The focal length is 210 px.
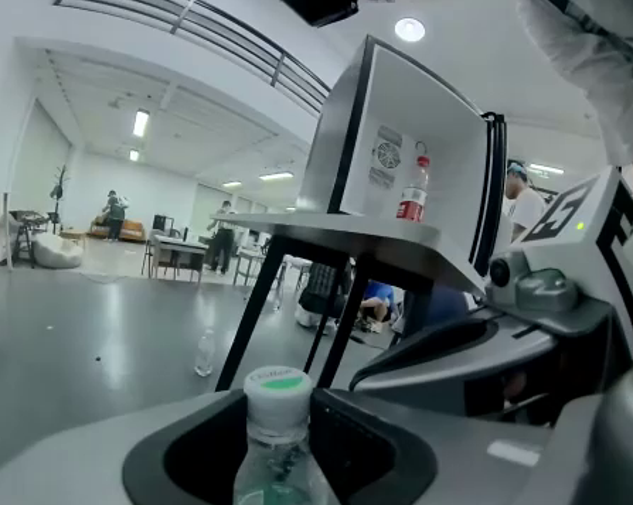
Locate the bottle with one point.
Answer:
[282, 487]

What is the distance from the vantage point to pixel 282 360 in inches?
51.59

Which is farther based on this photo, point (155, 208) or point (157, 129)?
point (155, 208)

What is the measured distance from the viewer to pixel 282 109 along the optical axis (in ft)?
9.300

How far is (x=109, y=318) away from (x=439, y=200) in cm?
188.1

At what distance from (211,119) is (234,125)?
0.397 meters

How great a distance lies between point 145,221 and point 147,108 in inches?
155.93

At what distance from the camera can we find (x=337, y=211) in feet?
1.300

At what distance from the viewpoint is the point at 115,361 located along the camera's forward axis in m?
0.664

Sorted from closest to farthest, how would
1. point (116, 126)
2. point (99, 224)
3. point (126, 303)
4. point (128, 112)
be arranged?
point (126, 303)
point (128, 112)
point (116, 126)
point (99, 224)

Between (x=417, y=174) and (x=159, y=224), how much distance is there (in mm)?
7017

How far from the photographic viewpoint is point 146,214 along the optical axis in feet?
17.568

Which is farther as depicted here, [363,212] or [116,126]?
[116,126]

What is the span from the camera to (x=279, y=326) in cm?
192.7

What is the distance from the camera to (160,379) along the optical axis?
2.299 ft

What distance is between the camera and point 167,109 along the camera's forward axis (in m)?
2.712

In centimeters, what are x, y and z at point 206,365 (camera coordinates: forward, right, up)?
(84.4, -52.3, -54.3)

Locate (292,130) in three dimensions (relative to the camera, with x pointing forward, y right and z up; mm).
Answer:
(3039, -305, 1828)
